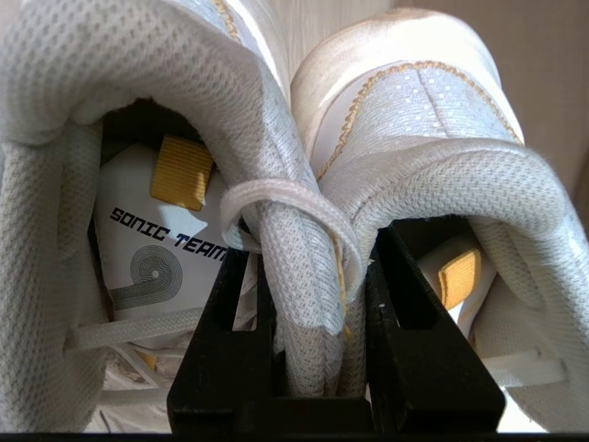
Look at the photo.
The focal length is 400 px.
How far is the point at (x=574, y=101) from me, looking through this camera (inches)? It's roughly 17.4 inches from the lens.
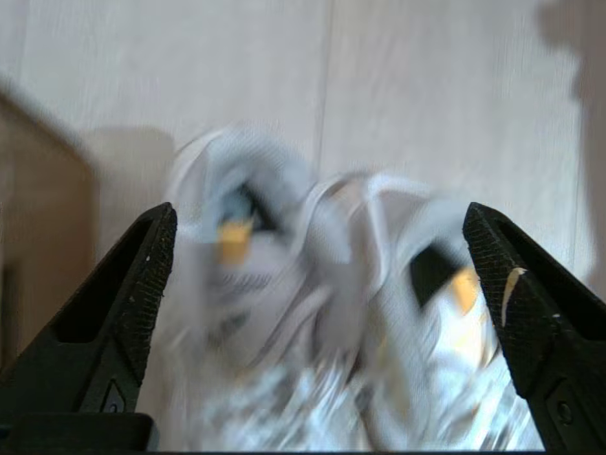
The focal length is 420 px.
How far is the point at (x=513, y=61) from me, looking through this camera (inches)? It's roughly 12.4 inches from the lens.
